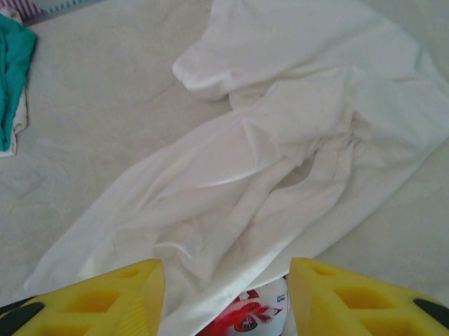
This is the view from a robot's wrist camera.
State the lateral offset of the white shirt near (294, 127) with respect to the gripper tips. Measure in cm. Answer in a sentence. To be in line with the white shirt near (294, 127), the fingertips should slide 6.5 cm to the right.
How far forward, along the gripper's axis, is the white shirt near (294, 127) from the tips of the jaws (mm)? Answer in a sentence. In the pointing direction, the distance still to close between the jaws and the white shirt near (294, 127) is 174 mm.
